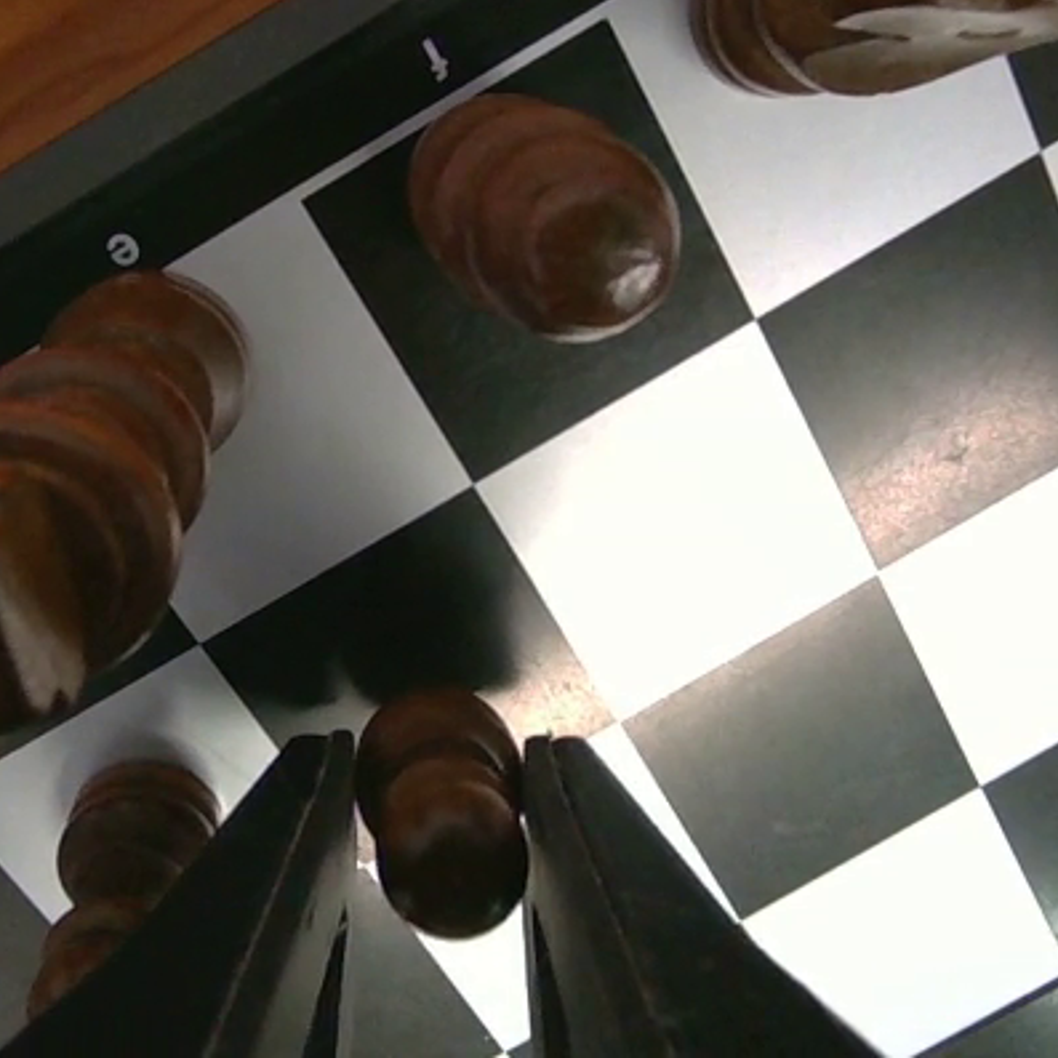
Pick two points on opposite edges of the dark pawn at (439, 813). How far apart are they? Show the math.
Real size ≈ 2.2 cm
Edge pixels: (430, 692), (450, 939)
Size in the image = √((450 - 430)² + (939 - 692)²) = 248 px
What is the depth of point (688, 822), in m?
0.115
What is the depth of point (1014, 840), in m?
0.120
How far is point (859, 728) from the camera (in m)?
0.114
